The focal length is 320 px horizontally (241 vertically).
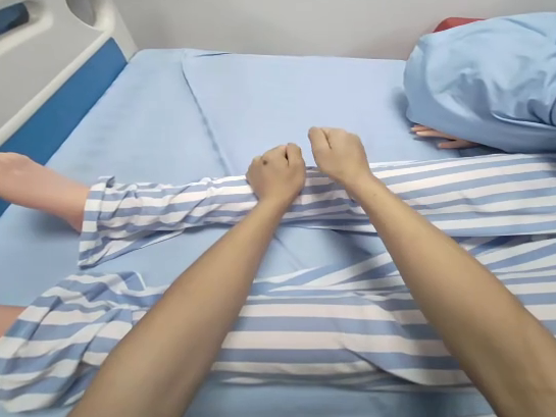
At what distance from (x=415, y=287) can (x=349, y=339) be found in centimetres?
10.0

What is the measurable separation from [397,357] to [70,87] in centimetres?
72.4

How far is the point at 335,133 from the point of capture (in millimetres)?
359

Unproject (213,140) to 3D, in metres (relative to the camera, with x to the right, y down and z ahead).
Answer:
(-0.120, -0.169, 0.584)

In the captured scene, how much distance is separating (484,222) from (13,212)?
0.680 meters

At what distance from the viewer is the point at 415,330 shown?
34.2 cm

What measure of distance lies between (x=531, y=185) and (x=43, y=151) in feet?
2.524

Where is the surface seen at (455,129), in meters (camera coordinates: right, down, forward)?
(0.331, -0.189, 0.537)

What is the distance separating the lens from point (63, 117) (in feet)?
1.882

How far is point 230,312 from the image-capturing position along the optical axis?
0.286 metres

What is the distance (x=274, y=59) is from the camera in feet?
2.475

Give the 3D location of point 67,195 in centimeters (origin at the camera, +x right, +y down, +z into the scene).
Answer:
(-25.4, -2.5, 41.4)

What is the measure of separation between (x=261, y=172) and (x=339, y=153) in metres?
0.107

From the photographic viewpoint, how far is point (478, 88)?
43.4cm

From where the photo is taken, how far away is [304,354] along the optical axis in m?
0.337

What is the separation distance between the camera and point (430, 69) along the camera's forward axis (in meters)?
0.481

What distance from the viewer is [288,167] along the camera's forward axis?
15.30 inches

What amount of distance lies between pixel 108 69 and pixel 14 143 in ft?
1.105
